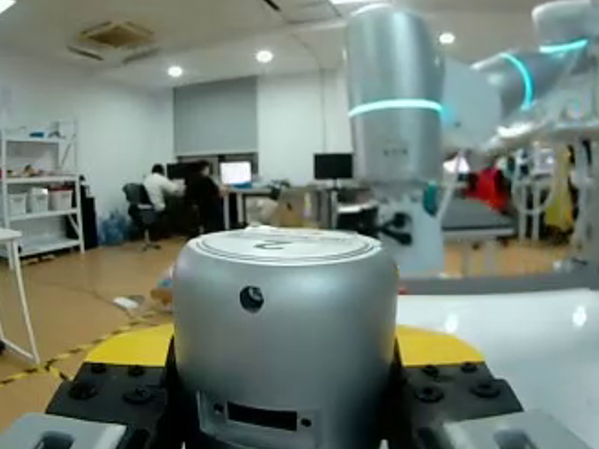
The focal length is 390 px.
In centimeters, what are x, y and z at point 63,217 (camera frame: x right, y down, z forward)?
(-301.4, 1.2, 433.1)

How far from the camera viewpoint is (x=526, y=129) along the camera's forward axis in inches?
54.60

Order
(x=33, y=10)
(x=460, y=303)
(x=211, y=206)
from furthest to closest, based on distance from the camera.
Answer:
(x=211, y=206) > (x=33, y=10) > (x=460, y=303)

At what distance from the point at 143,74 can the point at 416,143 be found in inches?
213.40

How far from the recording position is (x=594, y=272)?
2.243ft

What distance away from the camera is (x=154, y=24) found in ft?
11.394

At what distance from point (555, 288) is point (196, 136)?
5.446 meters

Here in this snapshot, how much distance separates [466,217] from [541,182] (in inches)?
123.62

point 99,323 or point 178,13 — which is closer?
point 99,323

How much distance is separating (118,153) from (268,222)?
8.933 ft

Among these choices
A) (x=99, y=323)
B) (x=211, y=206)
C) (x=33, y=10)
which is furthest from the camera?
(x=211, y=206)

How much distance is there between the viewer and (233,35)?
13.124ft

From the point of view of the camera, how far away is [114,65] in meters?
4.454

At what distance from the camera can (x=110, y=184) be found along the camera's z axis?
497.7 cm

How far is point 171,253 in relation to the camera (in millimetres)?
4507

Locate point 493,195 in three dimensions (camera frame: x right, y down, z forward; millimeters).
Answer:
(2202, -266, 4019)

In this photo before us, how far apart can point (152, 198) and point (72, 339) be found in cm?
330.7

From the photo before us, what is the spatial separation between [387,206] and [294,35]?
13.856ft

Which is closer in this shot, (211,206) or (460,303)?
(460,303)

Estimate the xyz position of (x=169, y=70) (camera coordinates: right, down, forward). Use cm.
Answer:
(-180.0, -207.2, 481.7)

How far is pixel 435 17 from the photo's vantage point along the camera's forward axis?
3.542 meters

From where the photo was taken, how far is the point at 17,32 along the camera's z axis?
2.983 metres

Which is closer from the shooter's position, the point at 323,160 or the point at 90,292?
the point at 90,292
